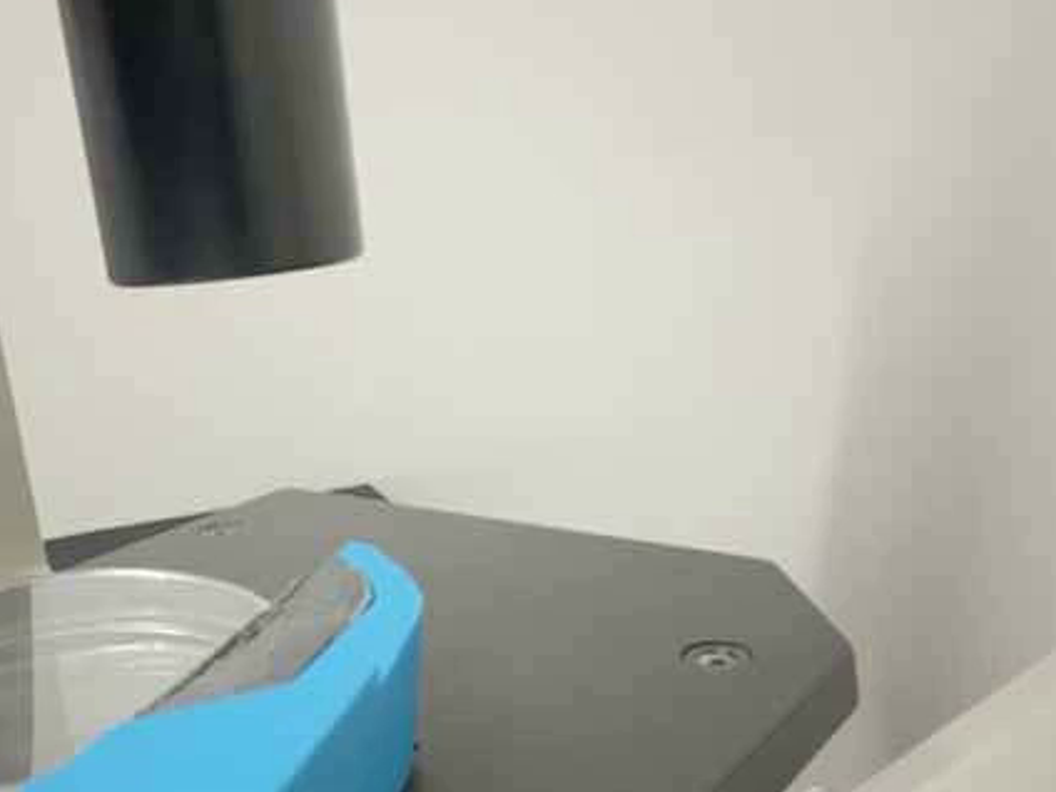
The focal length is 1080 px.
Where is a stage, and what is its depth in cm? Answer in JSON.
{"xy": [594, 676], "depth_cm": 16.8}
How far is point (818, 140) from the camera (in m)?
0.59
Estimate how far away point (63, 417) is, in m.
0.99
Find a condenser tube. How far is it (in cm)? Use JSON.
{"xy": [210, 78], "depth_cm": 16.4}
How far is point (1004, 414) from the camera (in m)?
0.57
